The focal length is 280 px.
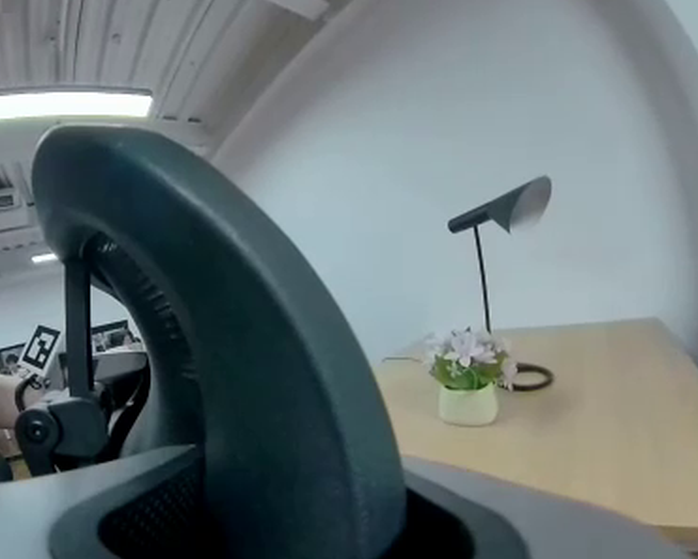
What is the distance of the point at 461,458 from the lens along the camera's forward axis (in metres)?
0.441

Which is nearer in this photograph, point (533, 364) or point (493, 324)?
point (533, 364)

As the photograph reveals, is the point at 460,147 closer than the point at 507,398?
No

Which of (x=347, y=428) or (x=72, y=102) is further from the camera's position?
(x=72, y=102)

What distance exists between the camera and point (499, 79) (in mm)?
1068

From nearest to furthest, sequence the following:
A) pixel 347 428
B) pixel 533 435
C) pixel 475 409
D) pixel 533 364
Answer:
pixel 347 428, pixel 533 435, pixel 475 409, pixel 533 364

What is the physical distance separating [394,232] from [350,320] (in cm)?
61.4

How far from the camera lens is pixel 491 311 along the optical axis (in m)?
1.248

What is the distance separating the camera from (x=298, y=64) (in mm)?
1678

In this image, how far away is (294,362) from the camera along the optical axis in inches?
2.45

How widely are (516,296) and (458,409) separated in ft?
2.660

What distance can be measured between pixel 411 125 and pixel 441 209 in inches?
17.63

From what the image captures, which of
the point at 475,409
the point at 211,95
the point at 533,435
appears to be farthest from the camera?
the point at 211,95

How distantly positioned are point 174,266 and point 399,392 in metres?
0.817

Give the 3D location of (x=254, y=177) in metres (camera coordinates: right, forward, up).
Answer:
(-0.751, 2.230, 0.860)

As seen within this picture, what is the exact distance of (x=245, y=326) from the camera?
0.063 m

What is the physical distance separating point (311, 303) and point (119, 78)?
2.626 m

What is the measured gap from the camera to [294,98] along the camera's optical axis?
180.7 cm

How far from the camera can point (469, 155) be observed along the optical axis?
1223mm

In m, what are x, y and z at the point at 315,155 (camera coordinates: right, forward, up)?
(-0.197, 1.779, 0.804)

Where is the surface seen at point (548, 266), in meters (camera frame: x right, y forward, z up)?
(0.807, 1.081, 0.068)

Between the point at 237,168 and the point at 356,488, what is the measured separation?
272.2 centimetres

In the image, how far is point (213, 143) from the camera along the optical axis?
240.8 cm
